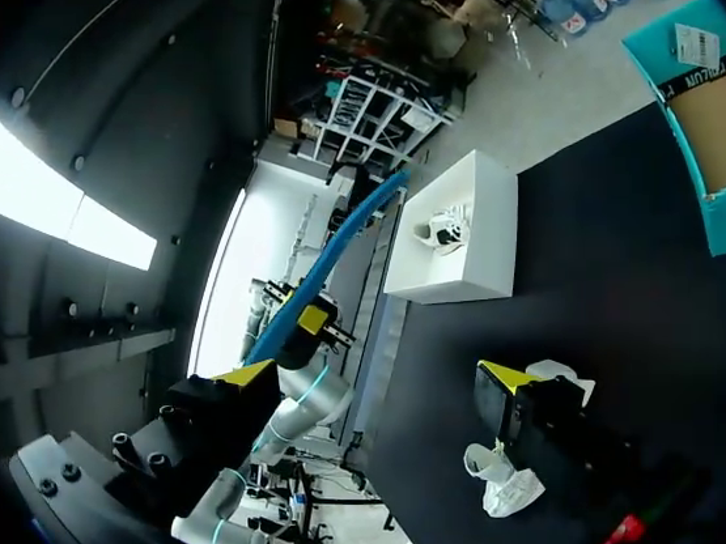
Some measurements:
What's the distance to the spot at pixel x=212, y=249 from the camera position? 4.32 metres
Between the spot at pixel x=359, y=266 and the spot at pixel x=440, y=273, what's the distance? 1.05 metres
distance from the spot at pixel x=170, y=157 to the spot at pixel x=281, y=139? 2.47 metres
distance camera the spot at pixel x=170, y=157 2.83 metres
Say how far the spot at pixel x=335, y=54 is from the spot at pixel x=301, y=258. 2.99 metres
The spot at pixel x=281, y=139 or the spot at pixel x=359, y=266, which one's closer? The spot at pixel x=359, y=266
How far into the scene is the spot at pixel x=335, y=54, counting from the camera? 2.46 metres
